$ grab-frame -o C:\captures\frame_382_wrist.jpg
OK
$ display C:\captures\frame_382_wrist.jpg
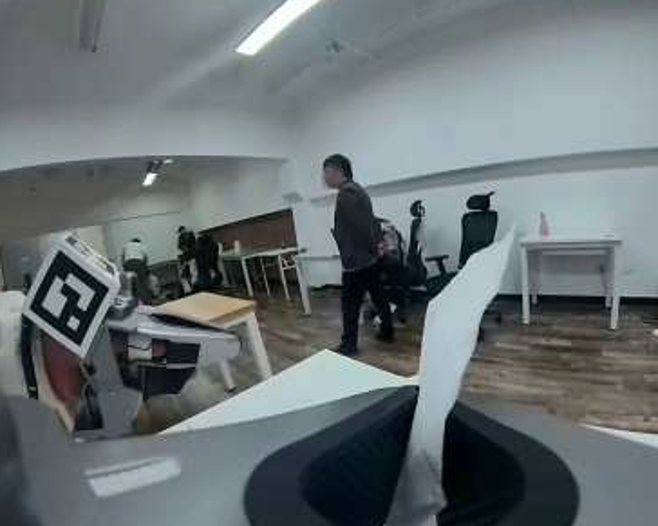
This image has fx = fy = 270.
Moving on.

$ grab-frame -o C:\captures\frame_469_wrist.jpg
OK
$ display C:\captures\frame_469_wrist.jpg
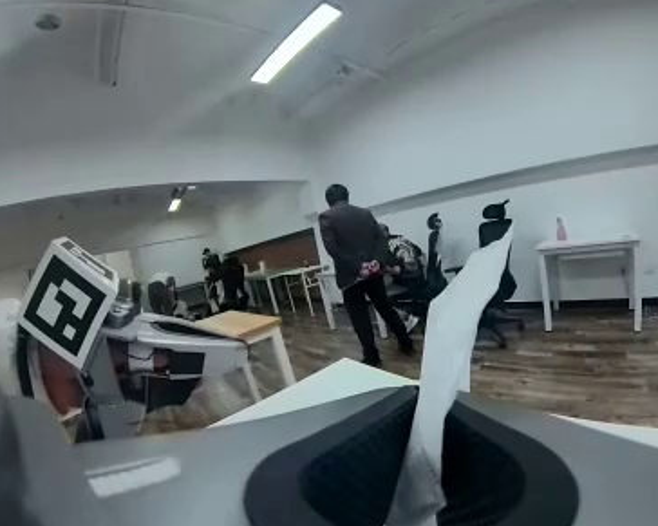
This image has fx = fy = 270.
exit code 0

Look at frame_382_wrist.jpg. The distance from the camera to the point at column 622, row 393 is 0.72 m.
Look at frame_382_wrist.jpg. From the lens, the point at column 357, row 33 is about 2.28 m away.
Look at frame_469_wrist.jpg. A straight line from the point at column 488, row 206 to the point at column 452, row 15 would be 1.67 m long.
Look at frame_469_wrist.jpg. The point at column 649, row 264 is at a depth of 1.09 m.
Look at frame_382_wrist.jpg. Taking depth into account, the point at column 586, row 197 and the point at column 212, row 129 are 3.81 m apart.
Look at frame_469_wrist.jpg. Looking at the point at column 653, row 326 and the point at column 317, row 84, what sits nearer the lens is the point at column 653, row 326.
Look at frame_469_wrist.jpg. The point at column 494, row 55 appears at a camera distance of 1.69 m.
